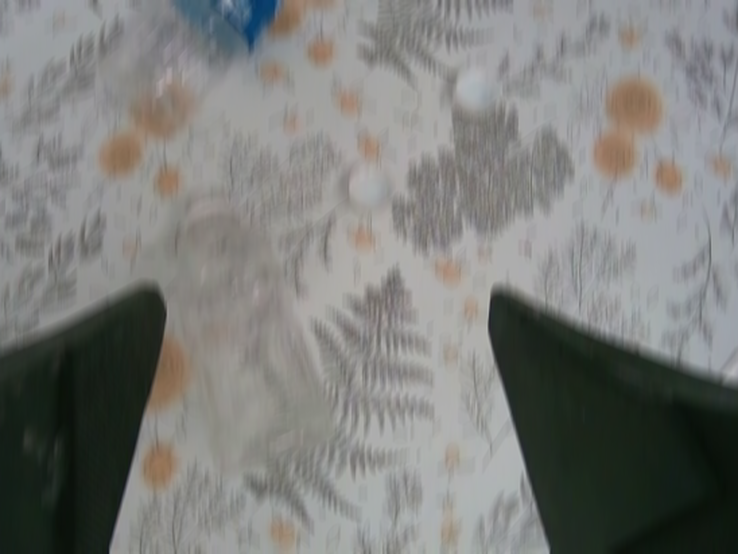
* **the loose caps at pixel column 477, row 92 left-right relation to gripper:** right
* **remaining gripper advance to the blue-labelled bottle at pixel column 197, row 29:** 25 cm
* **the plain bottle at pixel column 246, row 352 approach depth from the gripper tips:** 7 cm
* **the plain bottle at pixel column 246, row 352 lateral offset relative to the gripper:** 5 cm left
